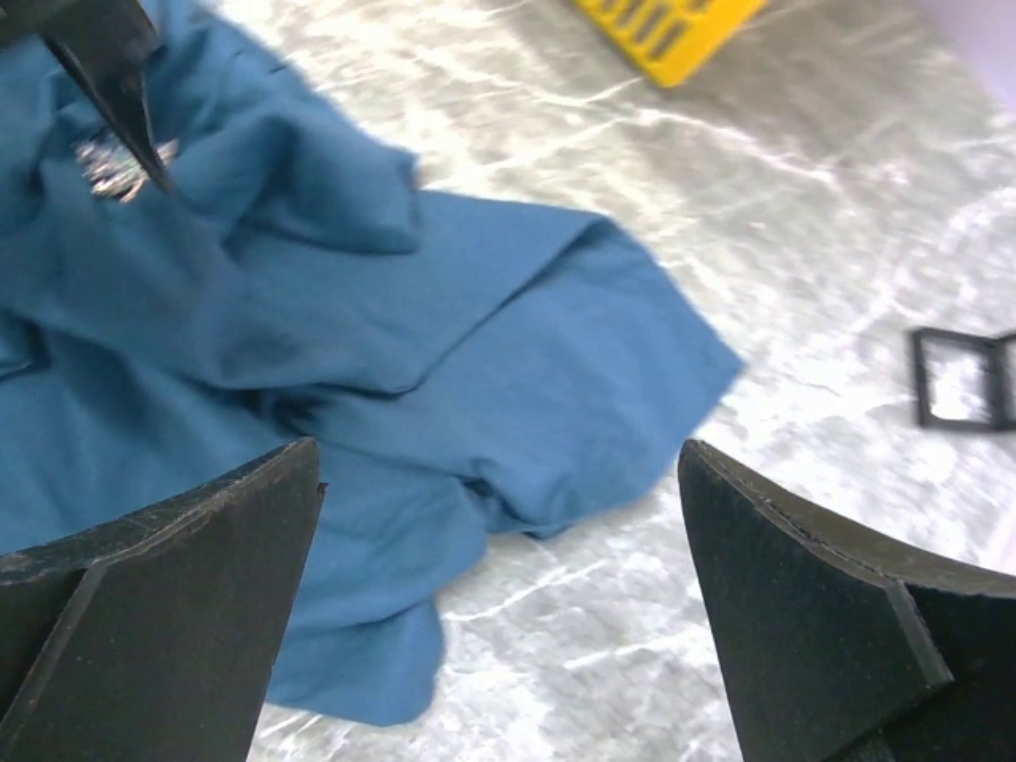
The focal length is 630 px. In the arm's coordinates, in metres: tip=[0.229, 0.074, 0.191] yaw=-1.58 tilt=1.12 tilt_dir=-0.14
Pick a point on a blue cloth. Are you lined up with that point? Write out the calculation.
Blue cloth: at (496, 369)
Going straight down, the gripper lands at: (426, 487)
Offset right in the image ≈ 0.038 m
Offset up in the image ≈ 0.066 m
Image right, in the arm's axes = (cos(yaw), sin(yaw)) = (cos(-1.58), sin(-1.58)) = (-0.009, -1.000)
Image up, in the arm's axes = (-sin(yaw), cos(yaw)) = (1.000, -0.009)
Move = offset right * image right + offset up * image up = 0.038 * (-0.009, -1.000) + 0.066 * (1.000, -0.009) = (0.066, -0.039) m
Target = tip + move = (0.229, 0.074) + (0.066, -0.039) = (0.295, 0.035) m
Distance to move = sqrt(0.066^2 + (-0.039)^2) = 0.077 m
Lined up (within 0.02 m)? 0.077 >= 0.02, so no
